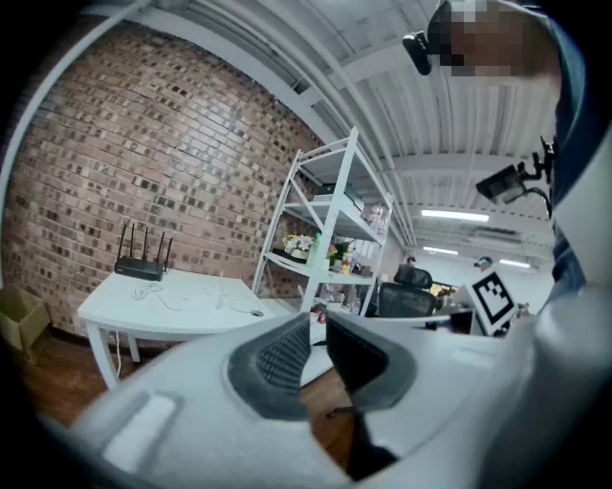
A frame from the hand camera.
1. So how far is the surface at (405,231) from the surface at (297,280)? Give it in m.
3.598 meters
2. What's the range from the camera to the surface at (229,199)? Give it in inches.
35.6 inches
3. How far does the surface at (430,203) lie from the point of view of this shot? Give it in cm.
272.4 centimeters
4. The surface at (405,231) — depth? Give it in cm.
361.0 centimeters
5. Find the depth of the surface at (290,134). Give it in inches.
44.4 inches
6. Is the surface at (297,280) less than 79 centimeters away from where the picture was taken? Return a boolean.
false
